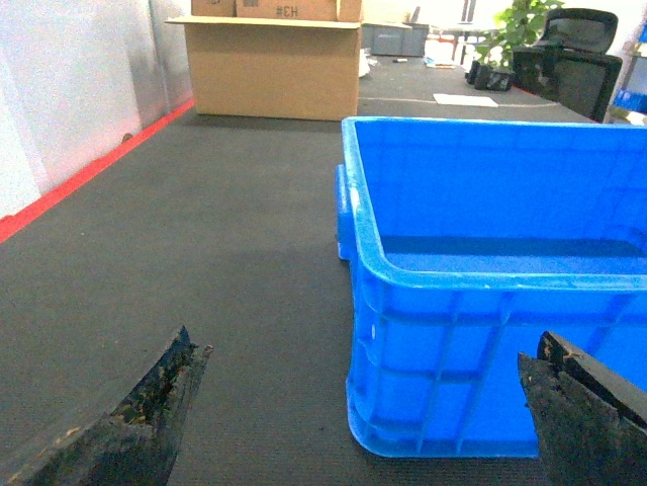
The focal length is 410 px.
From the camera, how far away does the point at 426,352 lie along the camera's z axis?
244 millimetres

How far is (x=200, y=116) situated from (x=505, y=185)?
2.980 feet

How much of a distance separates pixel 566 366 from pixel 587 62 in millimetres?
1912

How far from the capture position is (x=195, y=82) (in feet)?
3.543

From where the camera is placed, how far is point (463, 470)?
0.293 metres

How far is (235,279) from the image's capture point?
485 mm

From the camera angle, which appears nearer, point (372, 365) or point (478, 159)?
point (372, 365)

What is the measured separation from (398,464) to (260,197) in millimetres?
495

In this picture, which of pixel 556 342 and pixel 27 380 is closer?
pixel 556 342

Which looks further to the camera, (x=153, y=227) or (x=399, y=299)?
(x=153, y=227)

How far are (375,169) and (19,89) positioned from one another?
1.891ft

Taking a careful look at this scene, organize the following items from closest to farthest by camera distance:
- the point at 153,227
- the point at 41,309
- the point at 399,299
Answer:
the point at 399,299 → the point at 41,309 → the point at 153,227

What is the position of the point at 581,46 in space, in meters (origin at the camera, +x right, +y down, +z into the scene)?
(0.975, -0.812, 1.594)

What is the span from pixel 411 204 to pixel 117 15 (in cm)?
81.9

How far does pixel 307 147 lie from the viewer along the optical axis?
93.5 centimetres

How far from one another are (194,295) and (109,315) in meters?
0.086

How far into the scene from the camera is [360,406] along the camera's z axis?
29.5cm

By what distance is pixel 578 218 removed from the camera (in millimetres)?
543

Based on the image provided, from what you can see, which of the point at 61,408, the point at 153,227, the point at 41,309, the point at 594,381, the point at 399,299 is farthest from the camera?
the point at 153,227

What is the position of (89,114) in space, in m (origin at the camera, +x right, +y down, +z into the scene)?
(-0.484, -0.275, 0.810)

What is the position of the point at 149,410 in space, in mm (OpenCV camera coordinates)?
(-36, 31, 80)

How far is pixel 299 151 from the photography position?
0.912 meters

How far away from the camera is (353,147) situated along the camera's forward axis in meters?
0.384
